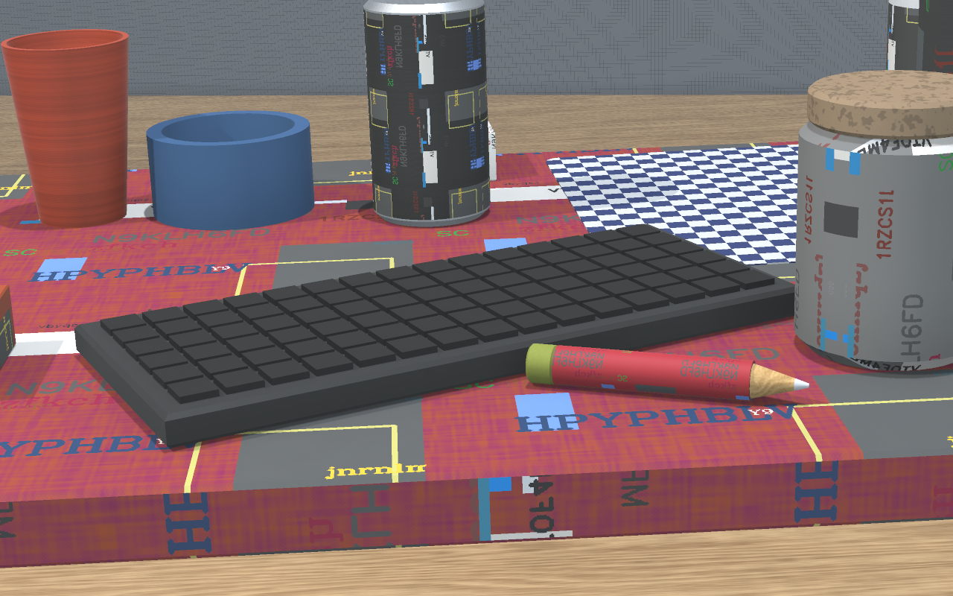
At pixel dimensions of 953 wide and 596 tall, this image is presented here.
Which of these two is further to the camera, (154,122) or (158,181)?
(154,122)

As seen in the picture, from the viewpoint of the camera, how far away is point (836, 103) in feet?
2.335

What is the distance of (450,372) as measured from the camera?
72.4 cm

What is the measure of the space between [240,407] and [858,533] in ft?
4.800

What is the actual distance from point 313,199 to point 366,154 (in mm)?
2930

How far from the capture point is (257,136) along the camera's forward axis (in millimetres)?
1045

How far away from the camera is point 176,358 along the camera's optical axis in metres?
0.724

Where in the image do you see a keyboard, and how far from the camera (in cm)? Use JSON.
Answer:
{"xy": [417, 328], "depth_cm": 75.2}

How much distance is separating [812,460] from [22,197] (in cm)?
58.5

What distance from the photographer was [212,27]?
458.5cm

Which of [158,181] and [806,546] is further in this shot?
[806,546]

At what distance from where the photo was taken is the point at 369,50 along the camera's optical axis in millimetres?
955

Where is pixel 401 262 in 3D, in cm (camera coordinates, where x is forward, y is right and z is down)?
(90.7, -3.8, -1.8)

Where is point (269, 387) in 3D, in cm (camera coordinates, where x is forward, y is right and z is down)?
(69.7, -8.2, 3.5)

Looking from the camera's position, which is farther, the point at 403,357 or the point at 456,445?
the point at 403,357

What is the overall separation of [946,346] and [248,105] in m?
3.888

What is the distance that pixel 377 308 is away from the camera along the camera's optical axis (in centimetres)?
77.9

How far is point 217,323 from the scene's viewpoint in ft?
2.510
